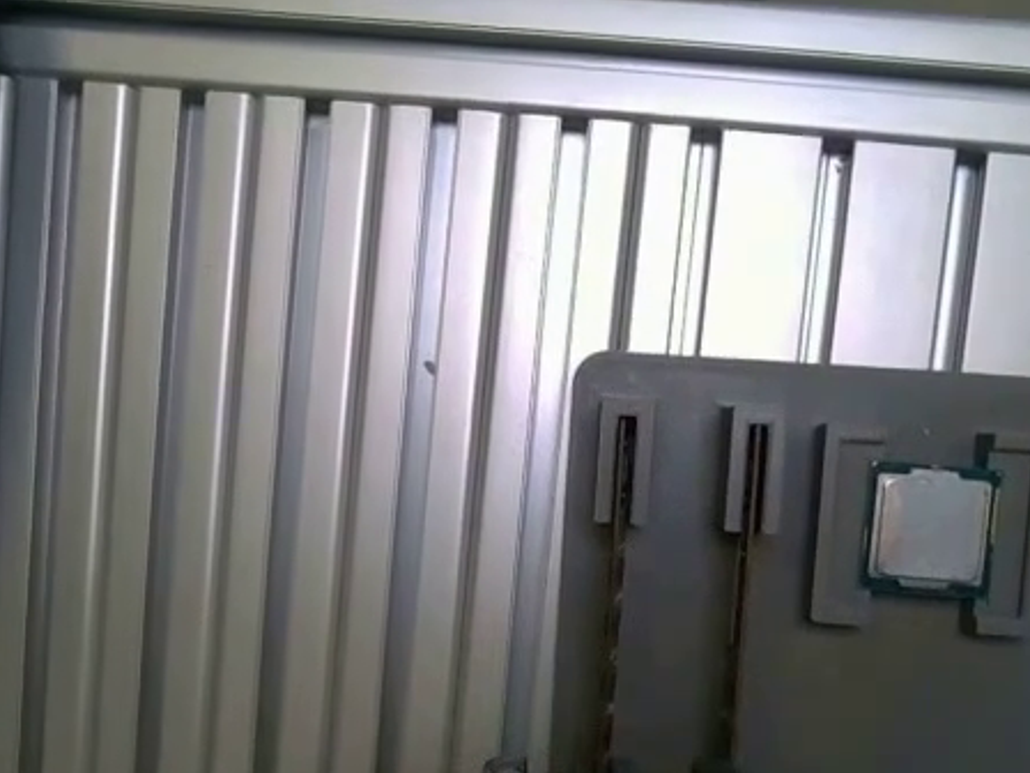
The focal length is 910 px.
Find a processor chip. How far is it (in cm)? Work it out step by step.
Location: (929, 525)
Edge pixels: (924, 594), (935, 467)
Apparent span = √((935 - 924)² + (594 - 467)²) = 127 px
Actual span ≈ 3.6 cm
Depth = focal length · actual span / apparent span = 910 · 3.6 / 127 = 25.8 cm
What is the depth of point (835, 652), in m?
0.270
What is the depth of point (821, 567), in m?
0.261
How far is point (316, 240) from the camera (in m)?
0.284
